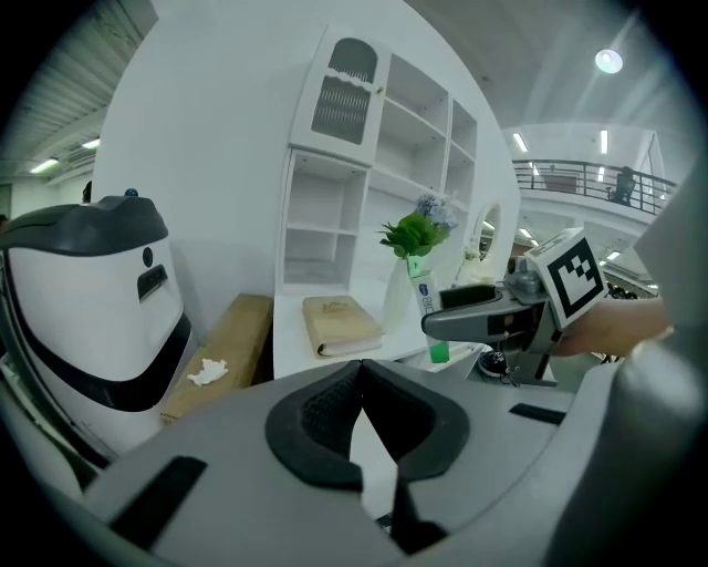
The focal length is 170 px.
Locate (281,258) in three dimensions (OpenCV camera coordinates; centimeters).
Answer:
(-25.9, -7.9, 55.3)

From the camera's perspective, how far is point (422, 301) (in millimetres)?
173

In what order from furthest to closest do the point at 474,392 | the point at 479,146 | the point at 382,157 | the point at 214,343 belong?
the point at 479,146 → the point at 382,157 → the point at 214,343 → the point at 474,392

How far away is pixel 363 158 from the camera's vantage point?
51.4cm

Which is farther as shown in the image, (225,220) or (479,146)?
(479,146)

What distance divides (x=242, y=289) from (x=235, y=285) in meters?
0.04

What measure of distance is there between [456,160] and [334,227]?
86.0 centimetres

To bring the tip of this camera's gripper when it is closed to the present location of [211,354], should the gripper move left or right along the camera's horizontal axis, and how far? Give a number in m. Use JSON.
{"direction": "left", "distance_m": 0.386}

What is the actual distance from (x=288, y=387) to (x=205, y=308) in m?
0.94

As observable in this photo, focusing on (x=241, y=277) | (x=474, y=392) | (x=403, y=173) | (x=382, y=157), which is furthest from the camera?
(x=403, y=173)

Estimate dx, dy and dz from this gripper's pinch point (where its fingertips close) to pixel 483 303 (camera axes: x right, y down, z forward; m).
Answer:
(0.121, -0.031, 0.033)

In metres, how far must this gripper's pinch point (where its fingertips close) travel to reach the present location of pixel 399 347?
0.34

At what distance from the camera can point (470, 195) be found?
834 millimetres

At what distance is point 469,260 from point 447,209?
1.24 meters

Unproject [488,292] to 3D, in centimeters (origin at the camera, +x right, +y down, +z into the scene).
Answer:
(17.2, 1.5, 18.3)

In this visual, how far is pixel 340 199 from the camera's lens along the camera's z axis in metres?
0.77

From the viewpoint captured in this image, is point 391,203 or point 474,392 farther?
point 391,203

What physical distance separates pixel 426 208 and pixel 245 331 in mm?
636

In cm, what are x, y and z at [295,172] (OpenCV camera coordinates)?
(-26.4, -48.3, 64.0)

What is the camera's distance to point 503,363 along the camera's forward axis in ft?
3.99

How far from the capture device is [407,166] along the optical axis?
853 millimetres

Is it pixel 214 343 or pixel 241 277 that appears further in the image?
pixel 241 277

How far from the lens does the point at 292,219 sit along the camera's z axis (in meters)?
0.72

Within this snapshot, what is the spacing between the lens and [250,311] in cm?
59.2

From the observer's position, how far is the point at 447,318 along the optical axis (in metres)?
0.14

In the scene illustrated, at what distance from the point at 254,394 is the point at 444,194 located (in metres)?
0.97

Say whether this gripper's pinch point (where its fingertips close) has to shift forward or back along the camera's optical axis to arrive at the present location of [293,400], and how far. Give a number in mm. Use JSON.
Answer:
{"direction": "back", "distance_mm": 49}
